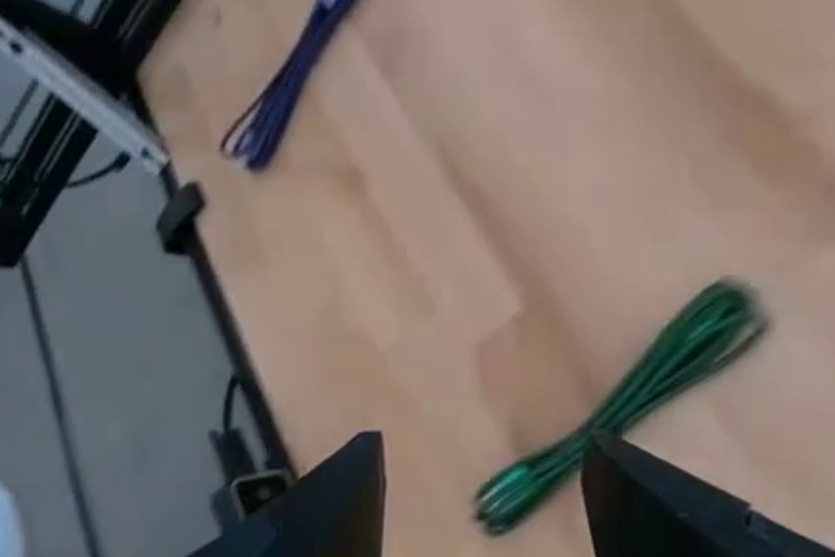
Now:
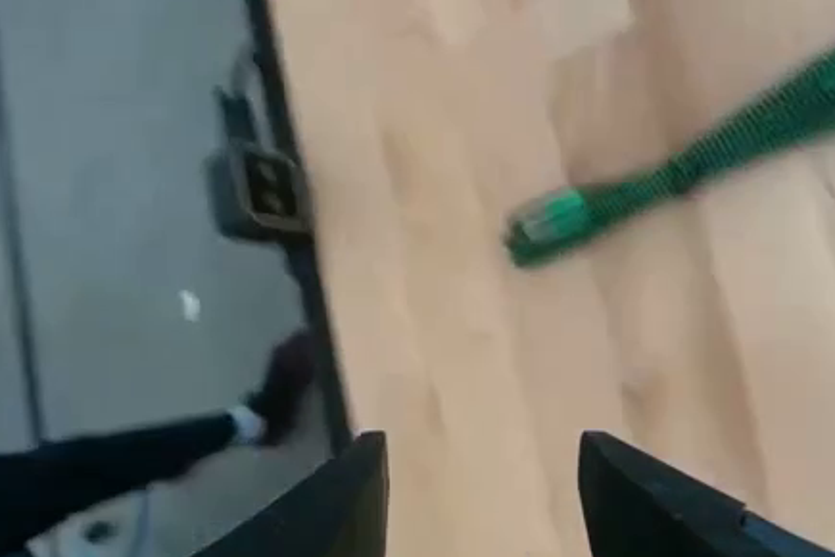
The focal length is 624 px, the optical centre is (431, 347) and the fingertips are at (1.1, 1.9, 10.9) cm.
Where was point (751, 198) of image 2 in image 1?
[665, 435]
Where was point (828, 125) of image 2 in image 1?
[702, 367]
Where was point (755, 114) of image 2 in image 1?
[642, 368]
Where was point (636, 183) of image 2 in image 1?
[564, 442]
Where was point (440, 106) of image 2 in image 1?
[395, 404]
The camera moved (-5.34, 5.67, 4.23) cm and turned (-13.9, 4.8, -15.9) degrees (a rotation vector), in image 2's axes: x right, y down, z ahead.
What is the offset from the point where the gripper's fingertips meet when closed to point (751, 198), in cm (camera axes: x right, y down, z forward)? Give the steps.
Match in image 1: (665, 435)
Lens distortion: small
Corrected for the turn = (665, 435) rotated by (13.9, -4.8, 15.9) degrees = (593, 336)
Shift in x = 593 - 751 = -158 px
Pixels from centre = 593 - 431 = 162 px
Depth = (focal length * move right - pixels from centre * move ahead) / shift = (624 * (-5.34) - 162 * 4.23) / (-158) = (-3332.16 - 685.26) / (-158) = -4017.42 / (-158) = 25.4 cm
Right of the camera: about 13.2 cm
Down from the camera: about -6.1 cm
Offset = (right, down, depth) - fingertips = (13.2, -6.1, 25.4) - (1.1, 1.9, 10.9) = (12.1, -8.0, 14.5) cm
Between the fingers? no
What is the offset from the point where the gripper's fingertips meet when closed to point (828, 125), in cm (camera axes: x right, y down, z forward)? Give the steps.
Match in image 1: (702, 367)
Lens distortion: small
Corrected for the turn = (702, 367) rotated by (13.9, -4.8, 15.9) degrees = (649, 283)
Shift in x = 649 - 828 = -179 px
Pixels from centre = 649 - 431 = 218 px
Depth = (focal length * move right - pixels from centre * move ahead) / shift = (624 * (-5.34) - 218 * 4.23) / (-179) = (-3332.16 - 922.14) / (-179) = -4254.3 / (-179) = 23.8 cm
Right of the camera: about 15.4 cm
Down from the camera: about -8.5 cm
Offset = (right, down, depth) - fingertips = (15.4, -8.5, 23.8) - (1.1, 1.9, 10.9) = (14.3, -10.4, 12.9) cm
Between the fingers? no
